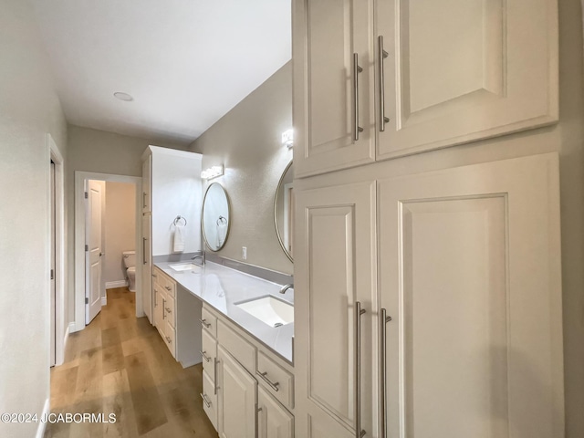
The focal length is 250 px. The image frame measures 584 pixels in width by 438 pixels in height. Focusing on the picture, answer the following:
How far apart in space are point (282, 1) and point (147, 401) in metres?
2.95

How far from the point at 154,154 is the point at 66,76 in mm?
1164

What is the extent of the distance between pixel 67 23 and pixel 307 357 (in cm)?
235

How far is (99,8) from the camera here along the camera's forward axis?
4.77ft

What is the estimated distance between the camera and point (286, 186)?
6.56 feet

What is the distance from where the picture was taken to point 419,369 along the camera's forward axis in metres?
0.57

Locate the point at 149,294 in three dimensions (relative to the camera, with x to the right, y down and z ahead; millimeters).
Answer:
(-1949, 1028, 3395)

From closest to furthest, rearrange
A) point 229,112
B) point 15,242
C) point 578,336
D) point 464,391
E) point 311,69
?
point 578,336 < point 464,391 < point 311,69 < point 15,242 < point 229,112

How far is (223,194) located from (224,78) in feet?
4.10

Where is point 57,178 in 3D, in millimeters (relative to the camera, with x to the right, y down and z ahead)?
(-2405, -416, 2545)

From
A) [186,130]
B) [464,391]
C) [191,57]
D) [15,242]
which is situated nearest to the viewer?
[464,391]

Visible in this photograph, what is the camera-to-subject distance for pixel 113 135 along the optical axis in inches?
139

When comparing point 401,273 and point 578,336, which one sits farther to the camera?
point 401,273

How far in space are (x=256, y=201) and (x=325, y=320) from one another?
173 centimetres

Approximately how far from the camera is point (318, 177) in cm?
81

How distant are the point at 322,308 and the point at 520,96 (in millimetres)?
678

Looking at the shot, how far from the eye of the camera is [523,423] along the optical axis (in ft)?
1.40

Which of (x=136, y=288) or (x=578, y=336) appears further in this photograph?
(x=136, y=288)

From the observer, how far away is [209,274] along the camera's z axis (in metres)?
2.58

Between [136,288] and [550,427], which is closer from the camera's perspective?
[550,427]

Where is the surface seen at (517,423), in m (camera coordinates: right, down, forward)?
(0.39, 0.36, 0.43)

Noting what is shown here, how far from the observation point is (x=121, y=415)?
5.98ft

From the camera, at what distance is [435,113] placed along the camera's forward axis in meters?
0.54
